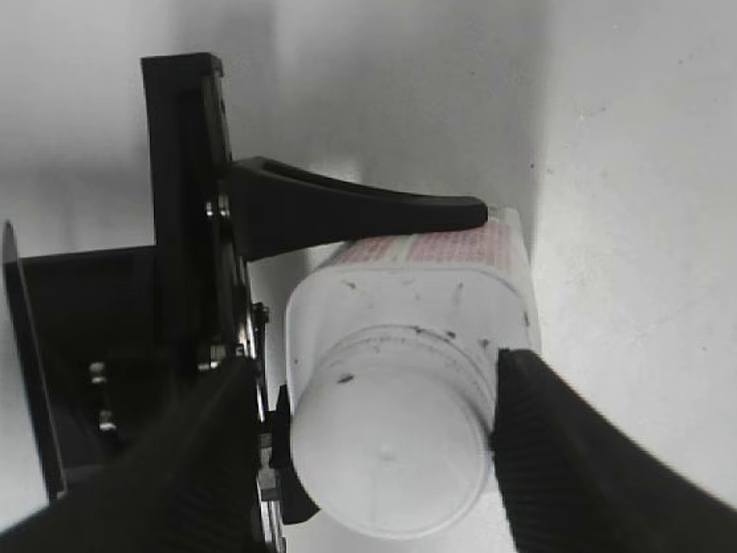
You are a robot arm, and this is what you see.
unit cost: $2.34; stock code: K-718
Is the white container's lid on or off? The lid is on.
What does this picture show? A black robotic gripper is around a white bottle with a round lid and red printing on its side, against a plain pale grey surface.
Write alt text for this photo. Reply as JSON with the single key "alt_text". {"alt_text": "Close view of black gripper parts around a white, round-capped bottle on a light grey surface"}
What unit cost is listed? $2.34
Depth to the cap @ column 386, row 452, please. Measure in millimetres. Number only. 120
